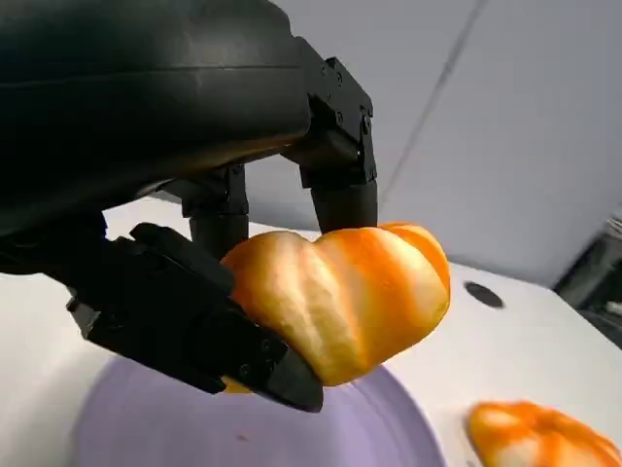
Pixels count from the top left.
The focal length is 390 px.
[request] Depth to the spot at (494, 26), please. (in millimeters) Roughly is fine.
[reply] 352 millimeters
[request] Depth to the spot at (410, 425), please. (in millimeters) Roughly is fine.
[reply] 225 millimeters
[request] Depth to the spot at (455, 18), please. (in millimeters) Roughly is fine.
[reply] 348 millimeters
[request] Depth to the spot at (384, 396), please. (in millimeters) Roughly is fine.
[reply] 244 millimeters
